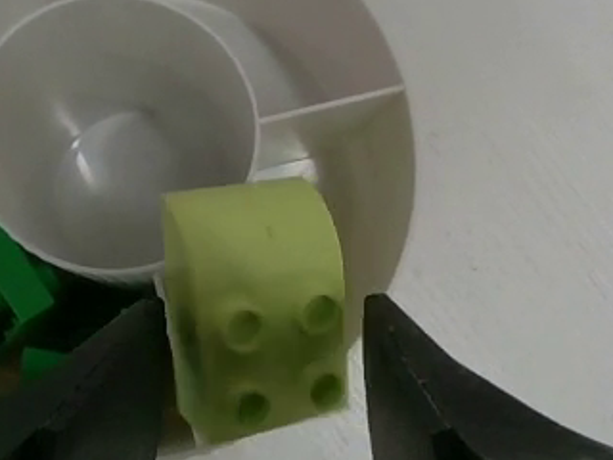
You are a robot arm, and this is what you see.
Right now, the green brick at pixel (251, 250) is 15 millimetres from the gripper tips.
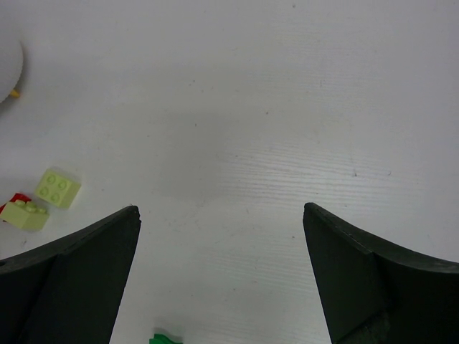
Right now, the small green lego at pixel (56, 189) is 262 millimetres from the gripper tips.
